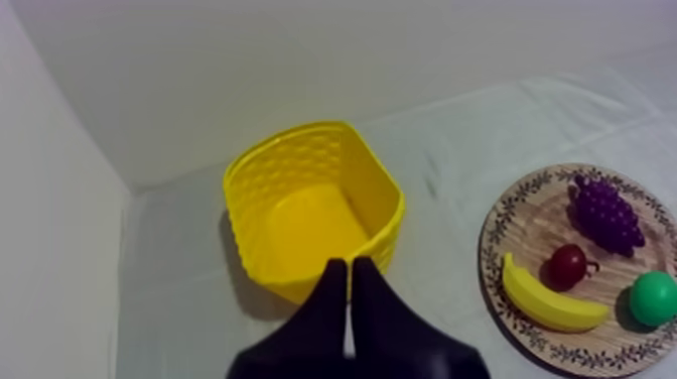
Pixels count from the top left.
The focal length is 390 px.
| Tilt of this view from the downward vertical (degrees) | 42 deg |
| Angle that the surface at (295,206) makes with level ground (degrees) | 6 deg |
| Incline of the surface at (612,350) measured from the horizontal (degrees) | 8 deg |
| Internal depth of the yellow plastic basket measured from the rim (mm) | 111 mm |
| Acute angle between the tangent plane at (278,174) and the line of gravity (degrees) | 7 deg |
